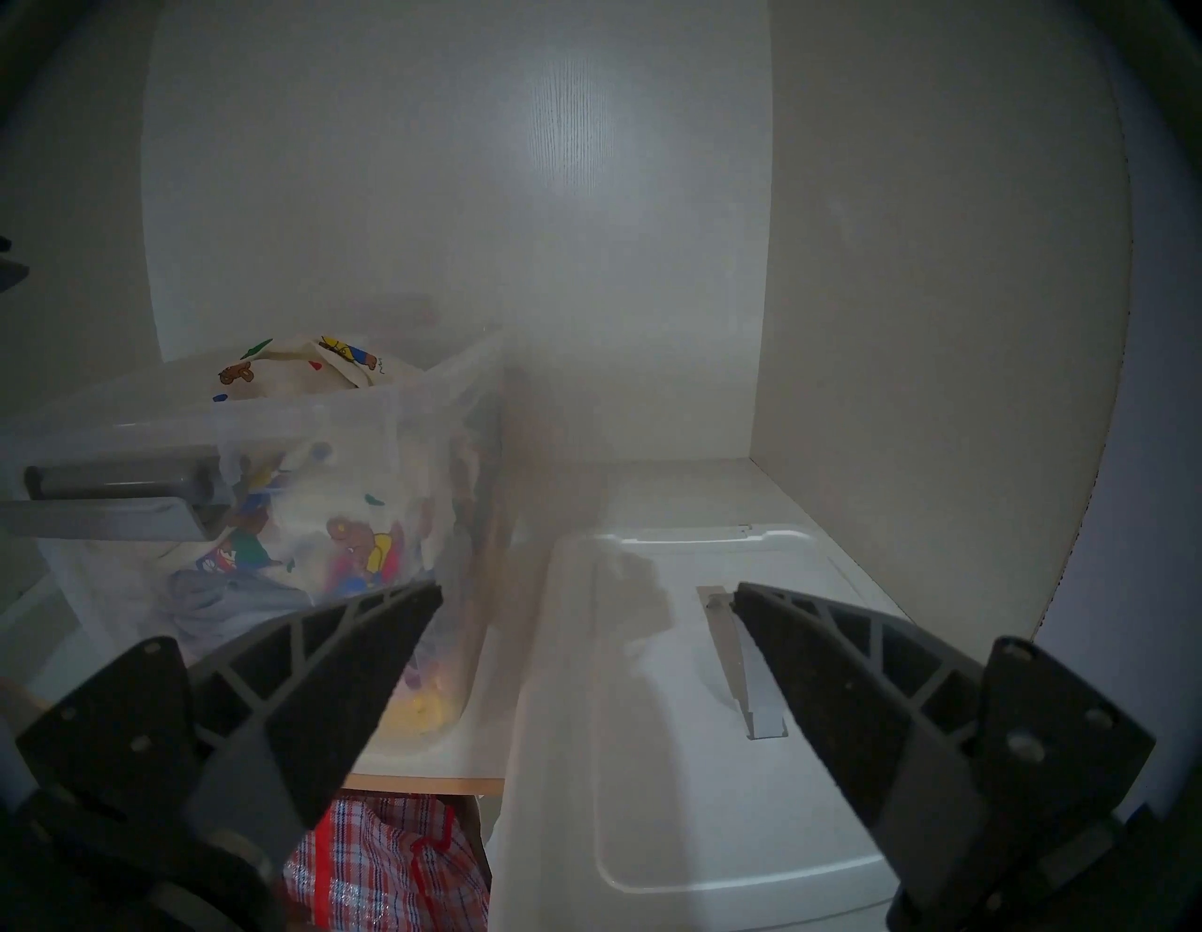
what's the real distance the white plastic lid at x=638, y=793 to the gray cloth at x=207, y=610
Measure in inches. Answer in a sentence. As the crow flies, the white plastic lid at x=638, y=793 to the gray cloth at x=207, y=610 is 9.3 inches.
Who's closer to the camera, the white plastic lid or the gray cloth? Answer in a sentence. Measured from the camera, the closer of the white plastic lid and the gray cloth is the gray cloth.
